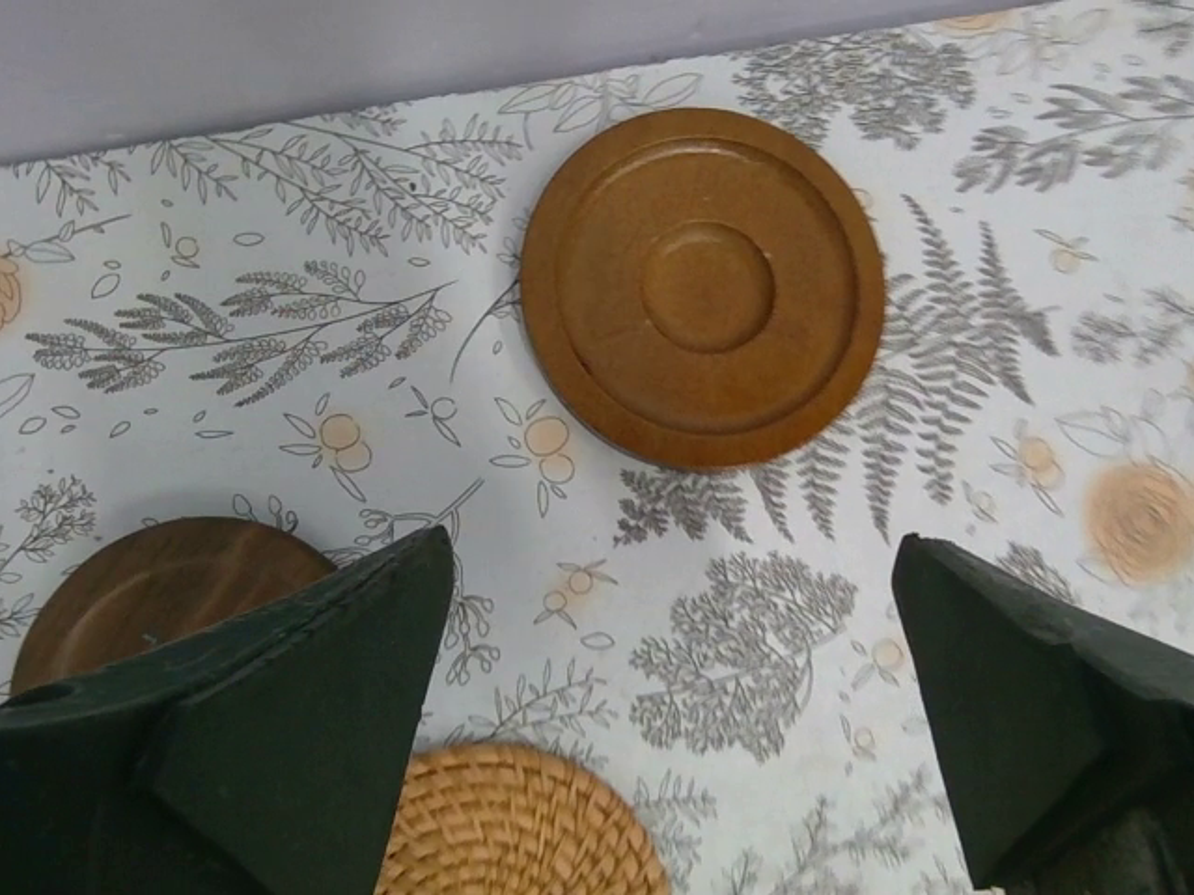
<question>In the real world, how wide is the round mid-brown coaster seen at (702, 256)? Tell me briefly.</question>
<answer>About 4.2 inches, judging by the image.</answer>
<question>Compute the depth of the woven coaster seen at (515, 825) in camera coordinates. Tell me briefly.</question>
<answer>That's 8.6 inches.</answer>
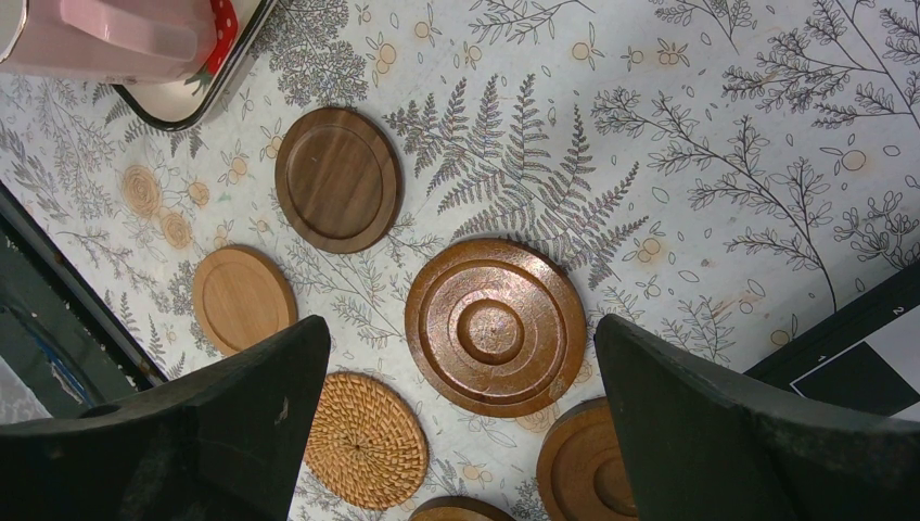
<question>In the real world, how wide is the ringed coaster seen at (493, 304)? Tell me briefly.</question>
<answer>About 4.3 inches, judging by the image.</answer>
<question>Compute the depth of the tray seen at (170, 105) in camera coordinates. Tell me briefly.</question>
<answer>That's 12.2 inches.</answer>
